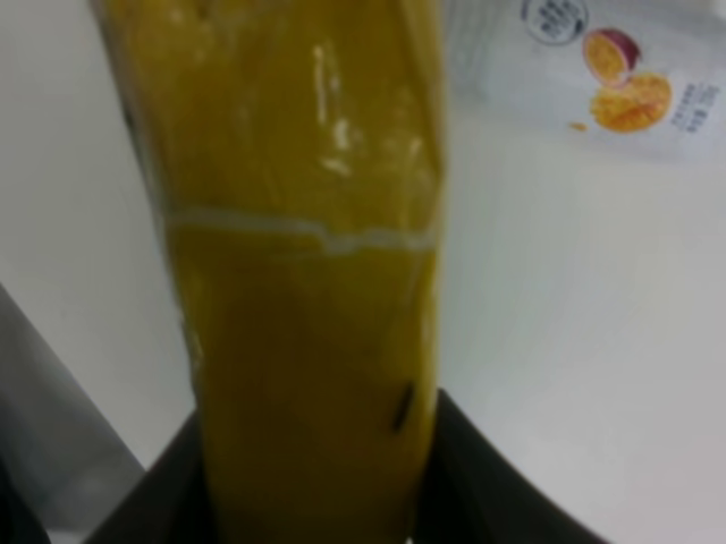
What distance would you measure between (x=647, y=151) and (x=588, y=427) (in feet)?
0.391

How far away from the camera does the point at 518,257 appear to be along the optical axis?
0.933 ft

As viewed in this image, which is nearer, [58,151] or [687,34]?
[687,34]

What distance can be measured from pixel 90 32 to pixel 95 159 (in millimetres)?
50

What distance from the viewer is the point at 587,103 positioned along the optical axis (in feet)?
0.774

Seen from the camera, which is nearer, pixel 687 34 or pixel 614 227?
pixel 687 34

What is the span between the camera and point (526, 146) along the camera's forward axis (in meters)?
0.275

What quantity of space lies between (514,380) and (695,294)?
80 mm

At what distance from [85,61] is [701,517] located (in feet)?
1.050

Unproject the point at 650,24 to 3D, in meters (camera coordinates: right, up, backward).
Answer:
(0.090, 0.085, -0.227)

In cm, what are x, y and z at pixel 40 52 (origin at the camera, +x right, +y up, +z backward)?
(-13.4, 9.5, -28.5)

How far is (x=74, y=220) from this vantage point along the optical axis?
0.299 meters

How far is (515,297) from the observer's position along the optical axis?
0.945 ft

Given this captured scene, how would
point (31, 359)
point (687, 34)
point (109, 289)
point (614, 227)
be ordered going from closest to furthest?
1. point (687, 34)
2. point (614, 227)
3. point (109, 289)
4. point (31, 359)

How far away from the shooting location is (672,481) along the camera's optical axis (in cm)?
29.9

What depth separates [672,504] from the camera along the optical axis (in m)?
0.301

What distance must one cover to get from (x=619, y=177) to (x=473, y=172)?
0.185ft

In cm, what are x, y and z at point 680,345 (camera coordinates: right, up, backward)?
(12.6, -2.4, -28.6)

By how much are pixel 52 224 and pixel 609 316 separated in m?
0.237

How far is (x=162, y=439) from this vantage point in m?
0.317

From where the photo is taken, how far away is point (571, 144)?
0.896 feet

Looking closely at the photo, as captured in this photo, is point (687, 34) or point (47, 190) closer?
point (687, 34)

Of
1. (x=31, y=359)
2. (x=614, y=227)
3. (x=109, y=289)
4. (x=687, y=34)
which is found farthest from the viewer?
(x=31, y=359)
